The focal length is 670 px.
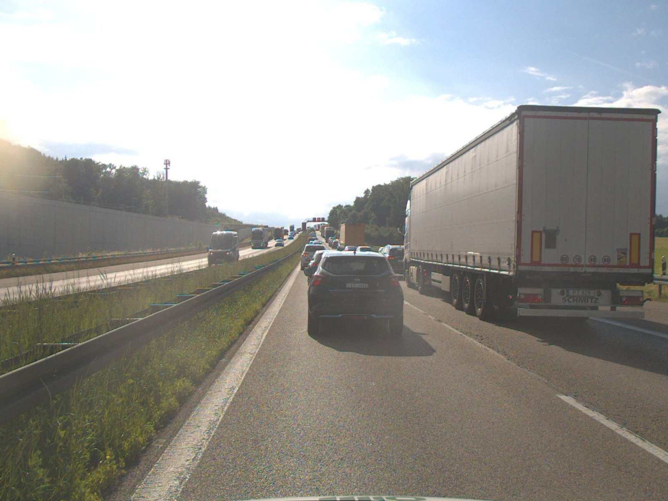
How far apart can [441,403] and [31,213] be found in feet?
196

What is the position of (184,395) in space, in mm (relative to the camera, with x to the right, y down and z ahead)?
(-1509, 1398, 6819)

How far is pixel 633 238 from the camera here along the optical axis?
40.1 feet

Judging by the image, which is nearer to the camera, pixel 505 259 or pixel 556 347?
pixel 556 347

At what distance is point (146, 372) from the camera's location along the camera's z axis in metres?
6.72

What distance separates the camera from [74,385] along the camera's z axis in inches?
204

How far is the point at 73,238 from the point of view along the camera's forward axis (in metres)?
69.8

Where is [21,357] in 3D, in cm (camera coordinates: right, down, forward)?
(-246, 80, 531)

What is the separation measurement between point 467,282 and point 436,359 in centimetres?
743

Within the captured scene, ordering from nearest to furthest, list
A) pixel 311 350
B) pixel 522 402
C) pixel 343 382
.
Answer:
1. pixel 522 402
2. pixel 343 382
3. pixel 311 350

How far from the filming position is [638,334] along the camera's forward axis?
40.6 ft

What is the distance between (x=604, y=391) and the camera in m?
7.40

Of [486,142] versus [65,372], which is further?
[486,142]

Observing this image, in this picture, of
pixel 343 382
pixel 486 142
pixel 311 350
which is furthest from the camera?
pixel 486 142

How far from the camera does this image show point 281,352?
9949mm

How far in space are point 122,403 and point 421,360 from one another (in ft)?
16.3

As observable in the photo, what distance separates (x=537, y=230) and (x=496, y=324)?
2598mm

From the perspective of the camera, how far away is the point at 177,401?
6.35m

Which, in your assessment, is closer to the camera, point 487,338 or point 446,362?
point 446,362

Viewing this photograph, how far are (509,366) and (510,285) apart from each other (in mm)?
5749

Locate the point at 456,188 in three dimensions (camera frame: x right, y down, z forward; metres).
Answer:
(3.25, -1.58, 17.82)

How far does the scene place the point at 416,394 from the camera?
7172 mm

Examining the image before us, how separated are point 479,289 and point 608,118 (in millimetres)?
4781
